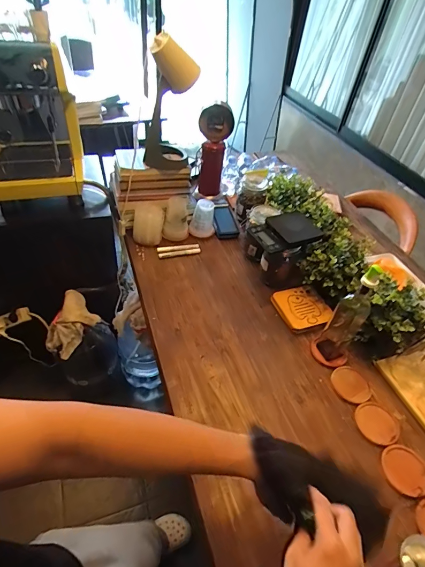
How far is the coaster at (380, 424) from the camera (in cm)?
79.1
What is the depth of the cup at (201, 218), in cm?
121.2
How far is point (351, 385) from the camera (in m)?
0.851
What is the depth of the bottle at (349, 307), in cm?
81.9
